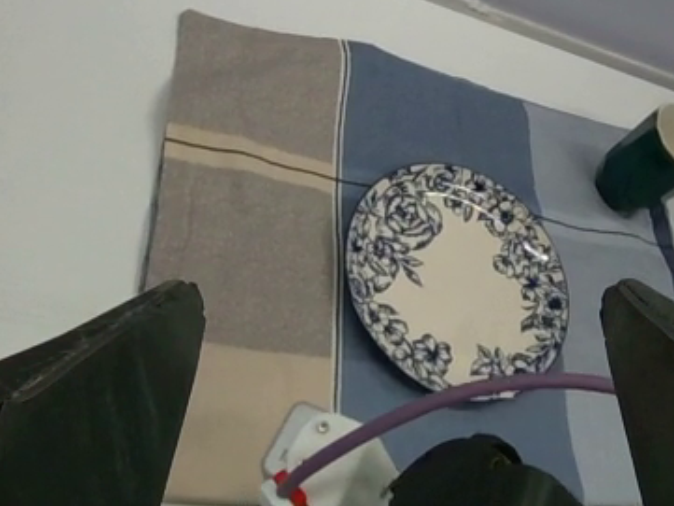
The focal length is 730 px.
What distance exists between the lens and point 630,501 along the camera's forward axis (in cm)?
60.4

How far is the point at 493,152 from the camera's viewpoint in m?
0.70

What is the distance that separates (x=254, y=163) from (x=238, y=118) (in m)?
0.04

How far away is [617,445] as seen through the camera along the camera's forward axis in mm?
620

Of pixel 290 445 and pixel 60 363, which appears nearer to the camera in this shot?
pixel 60 363

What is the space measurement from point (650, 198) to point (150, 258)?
0.48 meters

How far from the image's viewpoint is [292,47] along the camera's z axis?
654 mm

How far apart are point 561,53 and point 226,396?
0.55m

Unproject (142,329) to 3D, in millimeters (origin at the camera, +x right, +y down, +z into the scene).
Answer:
(-32, 12, 126)

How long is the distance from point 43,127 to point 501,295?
0.39 m

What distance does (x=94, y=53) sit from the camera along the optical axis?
1.950ft

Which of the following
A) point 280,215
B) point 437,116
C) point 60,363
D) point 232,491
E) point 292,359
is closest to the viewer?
point 60,363

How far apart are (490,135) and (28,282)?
427mm

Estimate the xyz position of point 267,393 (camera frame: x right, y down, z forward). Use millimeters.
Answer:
(-47, 98, 532)

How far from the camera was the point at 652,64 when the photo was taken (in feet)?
2.86

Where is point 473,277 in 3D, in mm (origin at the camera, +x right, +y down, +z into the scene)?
(119, 21, 629)

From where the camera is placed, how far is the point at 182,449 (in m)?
0.50

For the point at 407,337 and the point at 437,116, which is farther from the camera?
the point at 437,116

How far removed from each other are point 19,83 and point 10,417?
1.743ft

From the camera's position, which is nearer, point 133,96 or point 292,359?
point 292,359

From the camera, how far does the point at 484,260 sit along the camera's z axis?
640 millimetres

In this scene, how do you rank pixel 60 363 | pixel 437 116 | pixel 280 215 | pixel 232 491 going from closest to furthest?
pixel 60 363
pixel 232 491
pixel 280 215
pixel 437 116

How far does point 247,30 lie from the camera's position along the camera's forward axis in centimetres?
65.1
